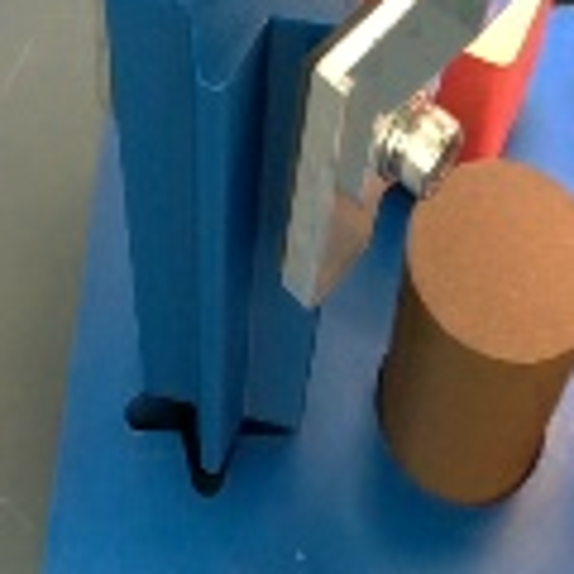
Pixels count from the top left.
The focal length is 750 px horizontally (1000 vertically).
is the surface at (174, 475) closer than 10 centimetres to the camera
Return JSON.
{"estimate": false}
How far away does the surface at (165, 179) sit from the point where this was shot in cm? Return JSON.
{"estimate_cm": 14.7}
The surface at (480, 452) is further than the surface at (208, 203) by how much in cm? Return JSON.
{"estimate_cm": 4.2}
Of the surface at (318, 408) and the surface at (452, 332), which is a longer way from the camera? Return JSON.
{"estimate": "surface at (318, 408)"}
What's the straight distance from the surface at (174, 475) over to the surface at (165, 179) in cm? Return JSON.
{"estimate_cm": 7.2}
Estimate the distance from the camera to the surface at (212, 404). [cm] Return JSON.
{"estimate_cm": 16.9}
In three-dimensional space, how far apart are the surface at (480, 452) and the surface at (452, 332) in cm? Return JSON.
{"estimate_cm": 3.1}
